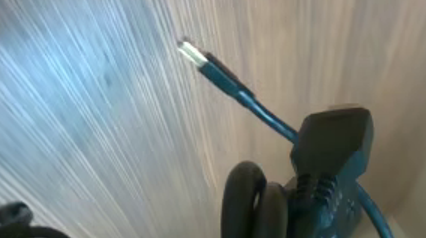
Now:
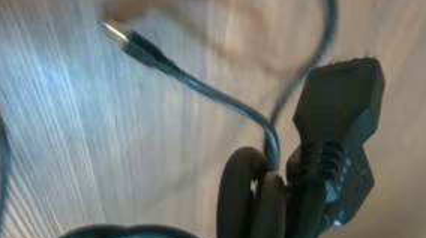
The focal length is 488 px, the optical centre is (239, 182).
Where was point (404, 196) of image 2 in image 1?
[408, 108]
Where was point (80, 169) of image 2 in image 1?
[80, 171]
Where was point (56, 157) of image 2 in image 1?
[53, 166]
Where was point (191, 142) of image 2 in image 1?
[175, 117]
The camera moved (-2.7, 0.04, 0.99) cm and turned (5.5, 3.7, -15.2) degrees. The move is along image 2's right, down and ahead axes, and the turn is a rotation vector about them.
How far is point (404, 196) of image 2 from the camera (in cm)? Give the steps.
Same point in image 1: (408, 108)
Lens distortion: small
Corrected for the turn = (408, 108) rotated by (-5.5, -3.7, 15.2) degrees = (380, 197)
Parallax in x = 380 − 404 = -24 px
Pixels from centre = 380 − 239 = 141 px
Depth = (focal length × move right − pixels from centre × move ahead) / parallax = (488 × (-2.7) − 141 × 0.99) / (-24) = (-1317.6 − 139.59) / (-24) = -1457.19 / (-24) = 60.7 cm
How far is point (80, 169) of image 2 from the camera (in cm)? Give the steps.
Same point in image 1: (80, 171)
Lens distortion: small
Corrected for the turn = (80, 171) rotated by (-5.5, -3.7, 15.2) degrees = (47, 171)
Parallax in x = 47 − 80 = -33 px
Pixels from centre = 47 − 239 = -192 px
Depth = (focal length × move right − pixels from centre × move ahead) / parallax = (488 × (-2.7) − (-192) × 0.99) / (-33) = (-1317.6 − (-190.08)) / (-33) = -1127.52 / (-33) = 34.2 cm
